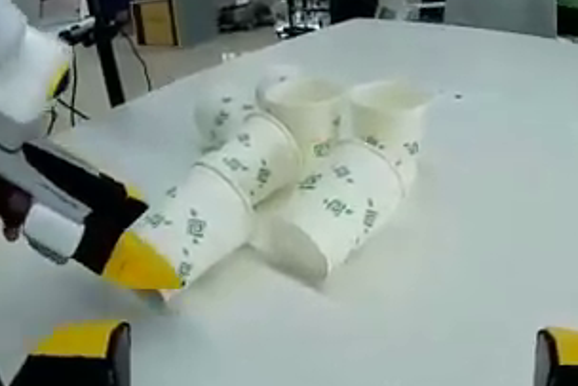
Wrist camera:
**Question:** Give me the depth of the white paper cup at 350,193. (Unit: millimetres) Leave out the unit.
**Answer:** 258

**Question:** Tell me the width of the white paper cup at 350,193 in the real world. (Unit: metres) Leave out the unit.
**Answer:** 0.058

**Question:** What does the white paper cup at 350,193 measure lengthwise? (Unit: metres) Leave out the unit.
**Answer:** 0.106

